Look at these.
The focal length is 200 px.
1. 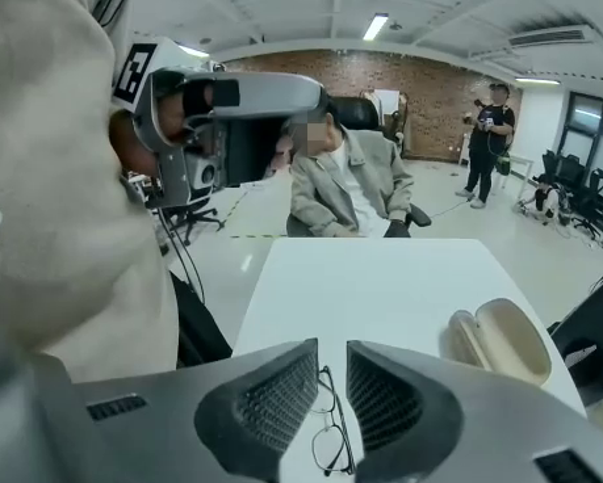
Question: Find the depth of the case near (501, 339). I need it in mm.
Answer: Around 217 mm

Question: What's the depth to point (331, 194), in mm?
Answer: Around 821 mm

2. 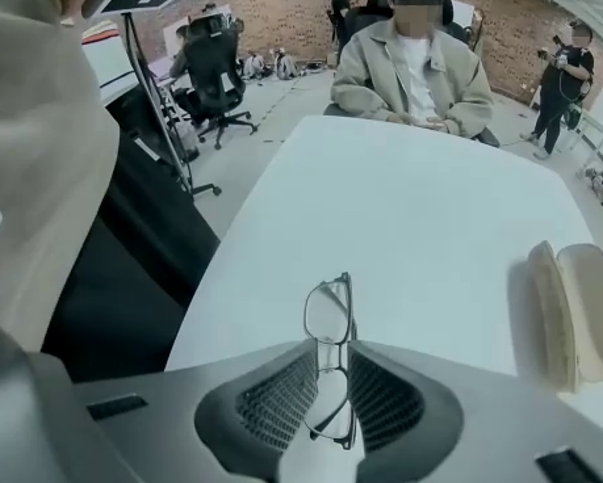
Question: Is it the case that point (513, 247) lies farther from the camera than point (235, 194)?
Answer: No

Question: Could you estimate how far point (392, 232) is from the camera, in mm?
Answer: Around 203 mm

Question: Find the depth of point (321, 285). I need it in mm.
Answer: Around 186 mm

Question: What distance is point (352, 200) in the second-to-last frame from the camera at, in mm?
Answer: Around 836 mm

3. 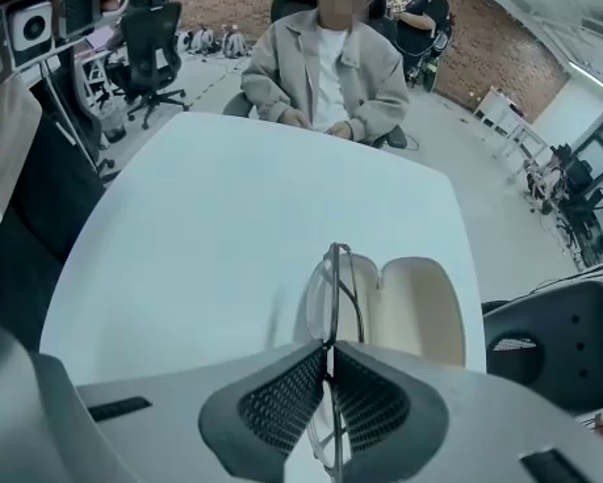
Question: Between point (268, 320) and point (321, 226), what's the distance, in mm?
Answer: Around 132 mm

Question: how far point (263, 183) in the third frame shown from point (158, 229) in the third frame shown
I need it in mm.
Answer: Around 152 mm

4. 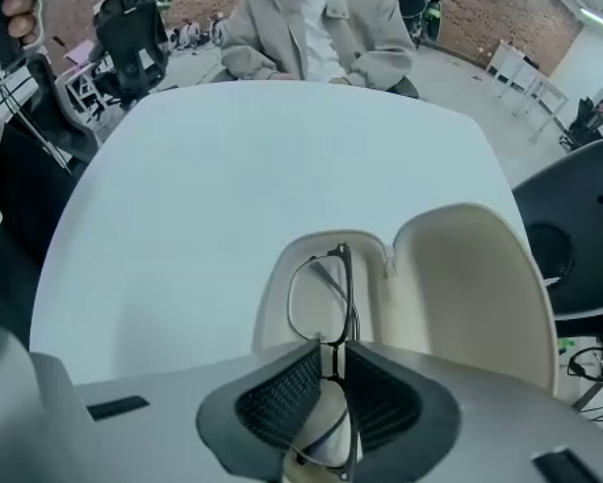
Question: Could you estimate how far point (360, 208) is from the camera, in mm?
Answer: Around 167 mm

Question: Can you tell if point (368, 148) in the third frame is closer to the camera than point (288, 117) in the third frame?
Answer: Yes

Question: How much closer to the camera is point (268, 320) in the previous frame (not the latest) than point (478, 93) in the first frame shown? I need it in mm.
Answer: 2137 mm

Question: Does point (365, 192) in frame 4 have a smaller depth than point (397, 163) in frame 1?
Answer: Yes

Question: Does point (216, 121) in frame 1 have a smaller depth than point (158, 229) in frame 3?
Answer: Yes

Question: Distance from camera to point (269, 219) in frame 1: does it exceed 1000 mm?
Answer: Yes

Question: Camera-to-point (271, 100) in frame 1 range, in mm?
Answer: Around 108 mm

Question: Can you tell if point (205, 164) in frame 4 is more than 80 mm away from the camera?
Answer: Yes

